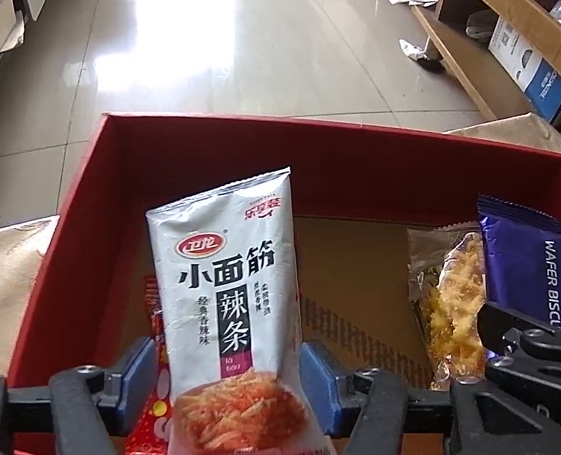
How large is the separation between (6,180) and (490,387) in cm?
71.7

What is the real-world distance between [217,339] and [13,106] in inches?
31.18

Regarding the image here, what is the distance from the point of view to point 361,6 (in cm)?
106.0

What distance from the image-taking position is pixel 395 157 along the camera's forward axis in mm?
235

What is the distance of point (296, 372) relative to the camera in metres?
0.15

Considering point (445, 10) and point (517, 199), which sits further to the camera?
point (445, 10)

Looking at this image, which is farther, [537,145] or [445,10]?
[445,10]

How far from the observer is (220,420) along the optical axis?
0.14m

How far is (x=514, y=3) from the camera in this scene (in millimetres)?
525

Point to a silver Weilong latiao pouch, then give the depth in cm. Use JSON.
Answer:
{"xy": [225, 297], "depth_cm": 17.3}

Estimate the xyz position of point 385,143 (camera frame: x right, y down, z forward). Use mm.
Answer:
(55, -44, 228)

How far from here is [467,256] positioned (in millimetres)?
205

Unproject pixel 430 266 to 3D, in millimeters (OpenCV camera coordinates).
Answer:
(75, 19, 216)

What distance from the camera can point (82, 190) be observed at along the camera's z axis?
193mm

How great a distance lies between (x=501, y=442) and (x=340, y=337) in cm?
15.9

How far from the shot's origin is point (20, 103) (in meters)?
0.73

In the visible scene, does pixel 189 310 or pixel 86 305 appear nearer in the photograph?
pixel 189 310

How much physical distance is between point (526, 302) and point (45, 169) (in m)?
0.67
